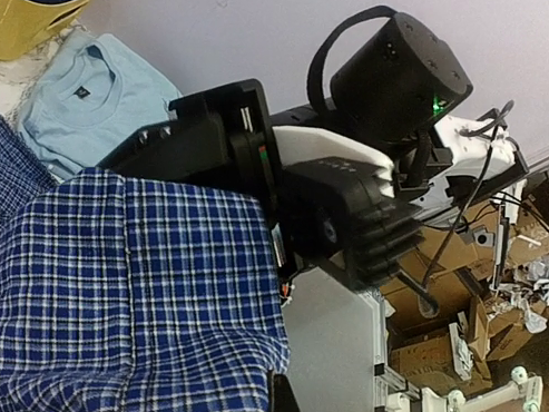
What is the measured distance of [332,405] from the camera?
2.060 feet

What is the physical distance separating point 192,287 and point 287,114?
0.393 ft

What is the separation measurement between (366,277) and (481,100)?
2.040 feet

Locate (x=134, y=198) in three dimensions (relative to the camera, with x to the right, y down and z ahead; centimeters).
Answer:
(-4.9, -0.2, 12.6)

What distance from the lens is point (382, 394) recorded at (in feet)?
2.622

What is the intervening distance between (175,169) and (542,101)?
0.709 meters

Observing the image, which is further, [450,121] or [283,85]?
[283,85]

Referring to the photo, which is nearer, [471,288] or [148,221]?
[148,221]

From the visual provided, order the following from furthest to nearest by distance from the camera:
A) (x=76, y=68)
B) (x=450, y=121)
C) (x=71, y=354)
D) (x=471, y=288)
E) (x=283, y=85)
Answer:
(x=471, y=288) → (x=283, y=85) → (x=76, y=68) → (x=450, y=121) → (x=71, y=354)

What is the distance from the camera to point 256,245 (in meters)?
0.142

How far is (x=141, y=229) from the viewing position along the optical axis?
127mm

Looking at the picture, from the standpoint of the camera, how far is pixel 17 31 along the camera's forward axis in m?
0.331

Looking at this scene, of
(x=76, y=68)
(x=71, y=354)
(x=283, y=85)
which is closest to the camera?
(x=71, y=354)

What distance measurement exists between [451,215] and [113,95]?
19.78 inches

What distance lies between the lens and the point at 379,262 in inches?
4.20

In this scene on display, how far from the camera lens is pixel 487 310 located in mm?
2675

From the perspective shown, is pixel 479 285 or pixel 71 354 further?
pixel 479 285

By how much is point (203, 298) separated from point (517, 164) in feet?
1.362

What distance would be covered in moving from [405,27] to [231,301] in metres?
0.159

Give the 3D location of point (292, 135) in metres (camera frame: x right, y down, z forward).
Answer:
(0.008, -0.033, 0.173)

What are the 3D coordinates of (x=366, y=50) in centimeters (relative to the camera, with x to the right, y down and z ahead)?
(5.0, -8.2, 18.5)

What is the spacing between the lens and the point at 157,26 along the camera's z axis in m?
0.570

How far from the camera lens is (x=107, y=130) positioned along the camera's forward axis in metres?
0.456
